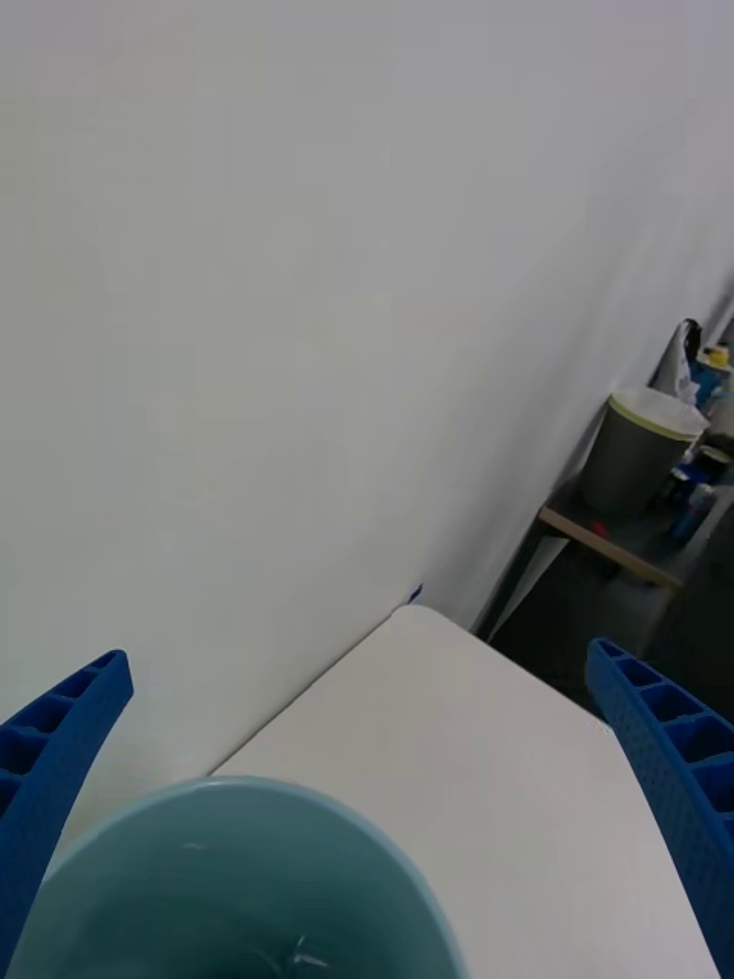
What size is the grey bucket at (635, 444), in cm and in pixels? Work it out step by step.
Physical size ≈ 28.8 cm
Edge pixels: (607, 513), (666, 395)
Apparent size = √((666 − 607)² + (513 − 395)²) = 132 px
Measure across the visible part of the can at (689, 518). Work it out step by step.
Physical size ≈ 13.9 cm
Edge pixels: (676, 541), (709, 487)
Apparent size = √((709 − 676)² + (541 − 487)²) = 63 px
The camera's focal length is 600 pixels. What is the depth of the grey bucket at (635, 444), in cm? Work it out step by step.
Distance = focal length × physical size ÷ apparent size = 600 × 28.8 ÷ 132 = 130.9 cm
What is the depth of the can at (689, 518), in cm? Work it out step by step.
Distance = focal length × physical size ÷ apparent size = 600 × 13.9 ÷ 63 = 132.4 cm
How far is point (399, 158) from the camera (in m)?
0.315
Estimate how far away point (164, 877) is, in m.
0.253
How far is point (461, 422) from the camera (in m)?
0.595
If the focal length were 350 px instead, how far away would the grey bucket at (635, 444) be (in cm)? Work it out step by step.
Distance = focal length × physical size ÷ apparent size = 350 × 28.8 ÷ 132 = 76.4 cm
